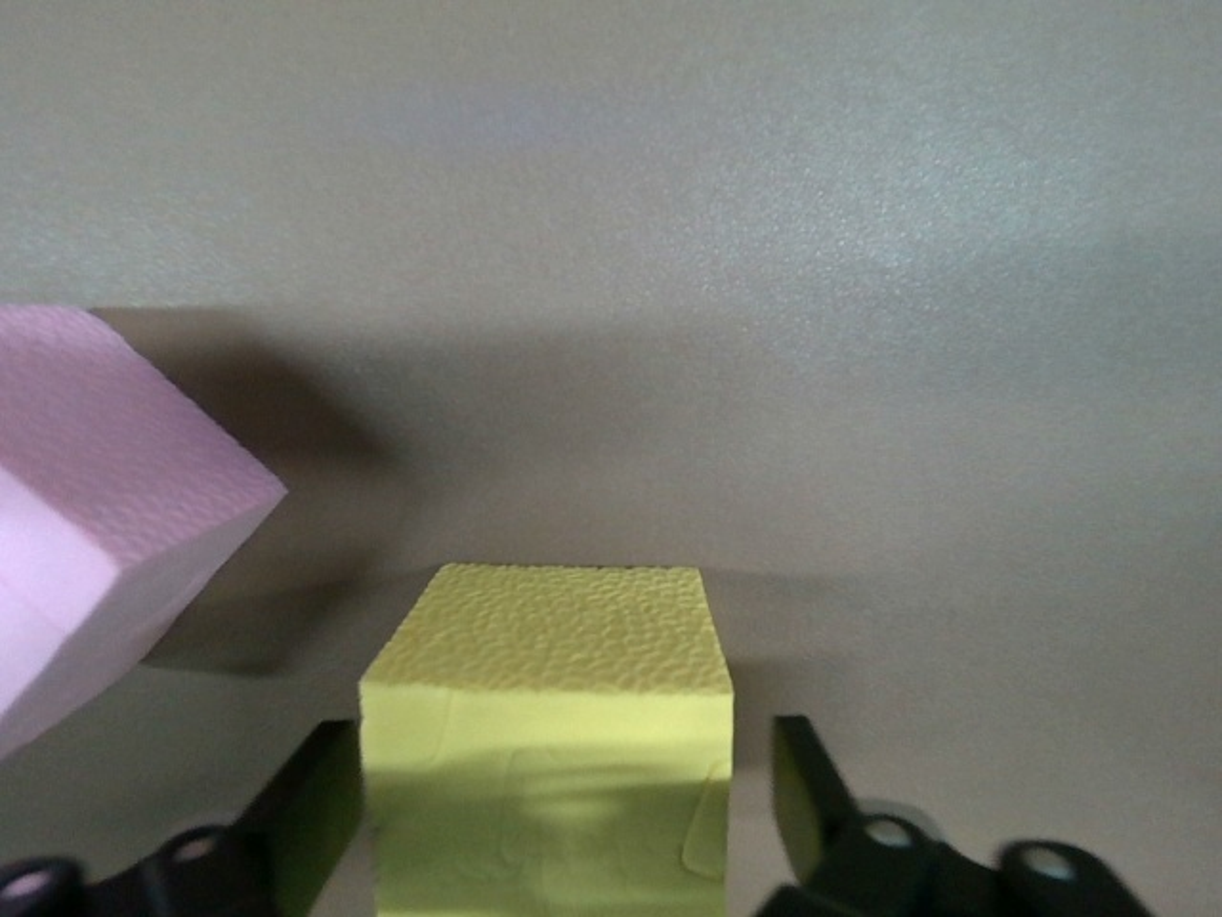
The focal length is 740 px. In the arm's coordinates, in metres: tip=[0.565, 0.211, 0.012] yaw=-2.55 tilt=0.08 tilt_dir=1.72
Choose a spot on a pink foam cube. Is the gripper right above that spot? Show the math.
Pink foam cube: pixel (128, 495)
Where the gripper would land: (566, 730)
Gap right in the picture ~ -0.072 m
Gap up in the picture ~ 0.061 m
Picture right, in the arm's axes = (cos(yaw), sin(yaw)) = (cos(-2.55), sin(-2.55)) = (-0.830, -0.558)
Picture up, in the arm's axes = (-sin(yaw), cos(yaw)) = (0.558, -0.830)
Move = gap right * picture right + gap up * picture up = -0.072 * (-0.830, -0.558) + 0.061 * (0.558, -0.830) = (0.094, -0.010) m
Target = tip + move = (0.565, 0.211) + (0.094, -0.010) = (0.659, 0.201) m
Distance to move = sqrt(0.094**2 + (-0.010)**2) = 0.095 m
Lined up (within 0.02 m)? 0.095 >= 0.02, so no
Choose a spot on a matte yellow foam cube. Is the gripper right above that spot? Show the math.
Matte yellow foam cube: pixel (548, 705)
Where the gripper would land: (566, 730)
Gap right in the picture ~ 0.001 m
Gap up in the picture ~ 0.031 m
Picture right, in the arm's axes = (cos(yaw), sin(yaw)) = (cos(-2.55), sin(-2.55)) = (-0.830, -0.558)
Picture up, in the arm's axes = (-sin(yaw), cos(yaw)) = (0.558, -0.830)
Move = gap right * picture right + gap up * picture up = 0.001 * (-0.830, -0.558) + 0.031 * (0.558, -0.830) = (0.016, -0.026) m
Target = tip + move = (0.565, 0.211) + (0.016, -0.026) = (0.581, 0.185) m
Distance to move = sqrt(0.016**2 + (-0.026)**2) = 0.031 m
Lined up (within 0.02 m)? 0.031 >= 0.02, so no
